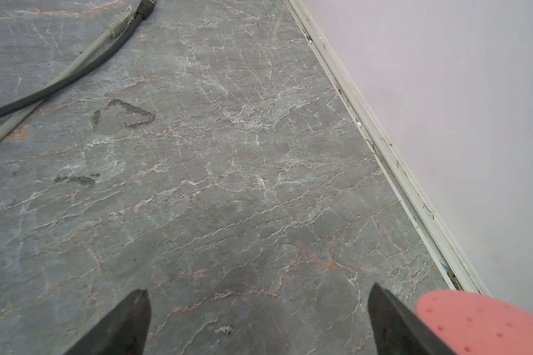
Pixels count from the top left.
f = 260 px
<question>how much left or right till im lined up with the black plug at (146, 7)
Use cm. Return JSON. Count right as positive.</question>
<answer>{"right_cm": -12.8}</answer>
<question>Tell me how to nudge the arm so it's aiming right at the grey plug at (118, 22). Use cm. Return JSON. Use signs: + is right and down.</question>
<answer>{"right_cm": -14.4, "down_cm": -8.1}</answer>
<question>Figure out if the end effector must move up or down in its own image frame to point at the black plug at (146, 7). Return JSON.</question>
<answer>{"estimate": "up"}</answer>
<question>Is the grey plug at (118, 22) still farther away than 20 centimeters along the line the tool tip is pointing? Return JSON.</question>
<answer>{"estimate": true}</answer>
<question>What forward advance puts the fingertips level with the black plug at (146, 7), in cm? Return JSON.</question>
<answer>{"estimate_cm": 28.0}</answer>
